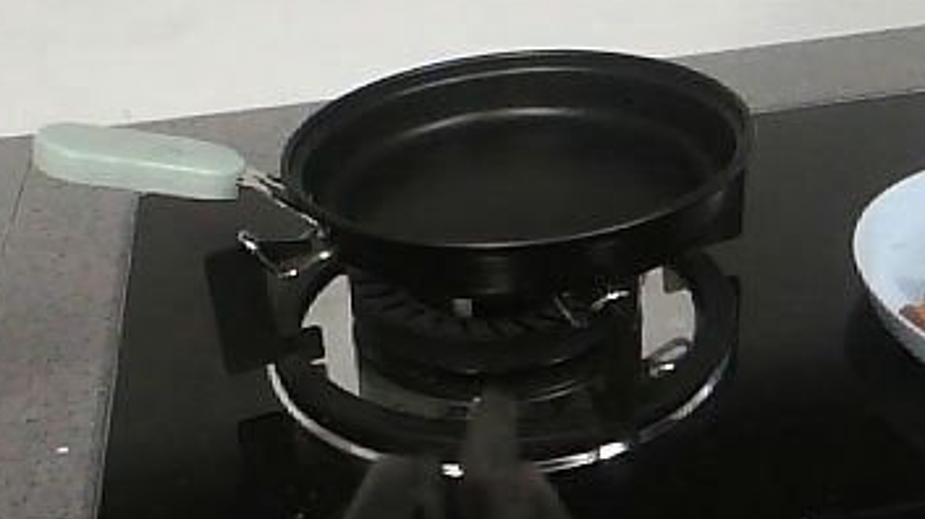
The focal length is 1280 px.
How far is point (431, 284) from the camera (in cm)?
40.1
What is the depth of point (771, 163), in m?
0.62
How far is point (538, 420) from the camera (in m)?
0.43
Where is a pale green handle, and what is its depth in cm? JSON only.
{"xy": [142, 161], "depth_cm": 40.2}
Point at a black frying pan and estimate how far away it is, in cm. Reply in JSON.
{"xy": [533, 171], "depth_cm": 49.3}
